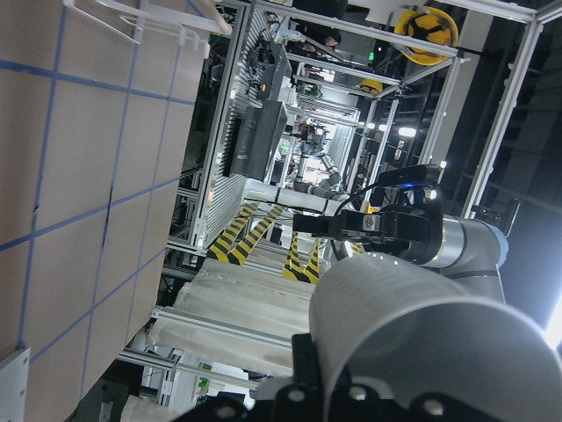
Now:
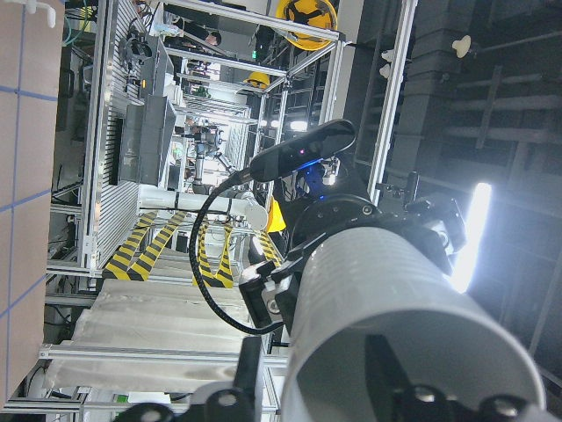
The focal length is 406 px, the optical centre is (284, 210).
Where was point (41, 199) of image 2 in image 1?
[172, 185]
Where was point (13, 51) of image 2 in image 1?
[169, 66]
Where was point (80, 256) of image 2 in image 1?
[191, 235]
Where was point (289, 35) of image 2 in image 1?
[406, 50]
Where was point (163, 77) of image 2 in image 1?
[281, 81]
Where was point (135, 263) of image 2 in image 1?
[235, 248]
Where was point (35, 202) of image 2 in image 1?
[168, 187]
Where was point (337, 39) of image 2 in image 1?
[455, 55]
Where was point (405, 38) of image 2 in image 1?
[525, 64]
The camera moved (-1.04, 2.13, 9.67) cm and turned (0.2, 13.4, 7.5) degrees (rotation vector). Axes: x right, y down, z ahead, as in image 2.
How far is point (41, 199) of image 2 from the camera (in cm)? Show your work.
Match in image 1: (172, 185)
Lens distortion: small
Without the rotation = (172, 185) rotated by (-0.2, -13.4, -7.5) degrees = (58, 207)
Shift in x = 58 - 41 = 17 px
Pixels from centre = 58 - 284 = -226 px
Depth = (focal length × move right - pixels from centre × move ahead) / shift = (406 × (-1.04) - (-226) × 9.67) / 17 = (-422.24 - (-2185.42)) / 17 = 1763.18 / 17 = 103.7 cm
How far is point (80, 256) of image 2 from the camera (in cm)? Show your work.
Match in image 1: (191, 235)
Lens distortion: small
Without the rotation = (191, 235) rotated by (-0.2, -13.4, -7.5) degrees = (88, 258)
Shift in x = 88 - 80 = 8 px, too small to triangulate
Estimated depth ≈ 178.0 cm
